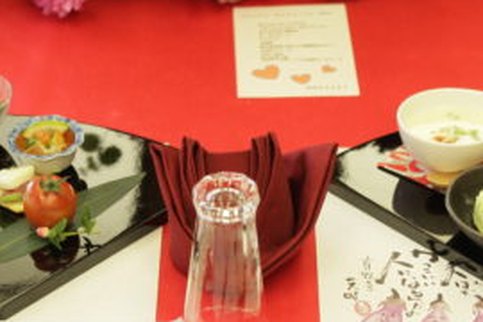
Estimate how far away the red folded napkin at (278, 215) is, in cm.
113.4
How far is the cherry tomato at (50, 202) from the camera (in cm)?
115.3
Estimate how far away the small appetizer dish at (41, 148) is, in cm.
124.7
